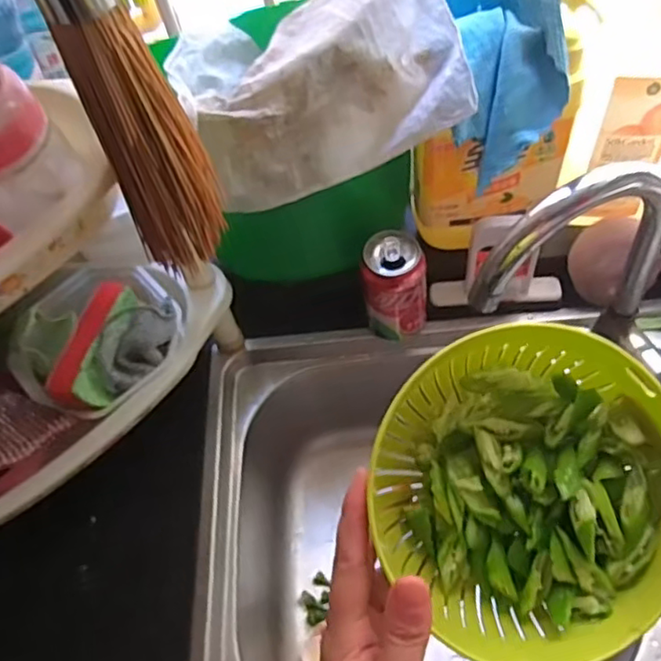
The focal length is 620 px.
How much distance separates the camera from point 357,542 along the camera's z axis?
0.276 metres

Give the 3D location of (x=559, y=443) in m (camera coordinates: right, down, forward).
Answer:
(0.120, 0.059, 0.312)

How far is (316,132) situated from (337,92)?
38mm

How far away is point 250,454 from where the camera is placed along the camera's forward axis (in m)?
0.647

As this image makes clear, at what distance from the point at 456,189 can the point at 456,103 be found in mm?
126

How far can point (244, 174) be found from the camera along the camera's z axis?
530 mm

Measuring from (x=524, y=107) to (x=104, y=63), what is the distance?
0.328 meters

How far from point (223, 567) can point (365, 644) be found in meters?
0.336

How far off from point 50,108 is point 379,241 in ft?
0.940

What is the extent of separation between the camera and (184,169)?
15.72 inches

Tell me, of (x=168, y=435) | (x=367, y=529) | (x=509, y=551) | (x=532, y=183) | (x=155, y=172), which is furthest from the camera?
(x=168, y=435)

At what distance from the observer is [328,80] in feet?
1.614

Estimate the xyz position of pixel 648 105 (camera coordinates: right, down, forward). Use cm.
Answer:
(28.7, -20.3, 54.1)

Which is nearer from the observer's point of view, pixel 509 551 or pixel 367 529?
pixel 367 529

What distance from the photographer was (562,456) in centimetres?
30.8

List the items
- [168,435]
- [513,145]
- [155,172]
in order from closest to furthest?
[155,172]
[513,145]
[168,435]

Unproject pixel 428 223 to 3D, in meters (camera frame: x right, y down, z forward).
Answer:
(0.103, -0.111, 0.646)

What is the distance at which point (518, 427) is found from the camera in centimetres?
32.1

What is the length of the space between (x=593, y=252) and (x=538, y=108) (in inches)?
7.11

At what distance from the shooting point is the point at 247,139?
0.505 meters

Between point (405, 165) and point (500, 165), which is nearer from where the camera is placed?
point (500, 165)

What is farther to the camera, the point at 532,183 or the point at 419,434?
the point at 532,183

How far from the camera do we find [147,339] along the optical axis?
55.9 cm
